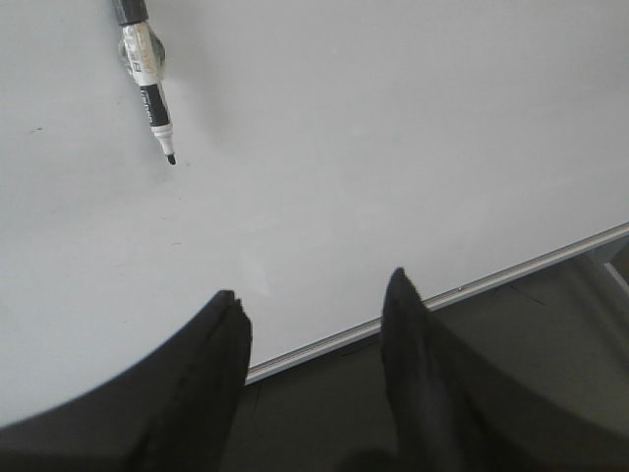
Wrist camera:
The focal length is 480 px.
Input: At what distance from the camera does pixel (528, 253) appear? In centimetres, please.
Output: around 53.5 centimetres
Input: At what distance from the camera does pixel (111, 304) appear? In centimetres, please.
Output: around 40.8 centimetres
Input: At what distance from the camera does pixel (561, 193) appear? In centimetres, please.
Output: around 51.2 centimetres
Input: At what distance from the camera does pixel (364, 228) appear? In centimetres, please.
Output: around 45.6 centimetres
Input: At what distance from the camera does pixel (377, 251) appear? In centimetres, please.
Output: around 47.2 centimetres
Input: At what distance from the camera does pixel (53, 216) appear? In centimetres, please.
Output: around 36.5 centimetres
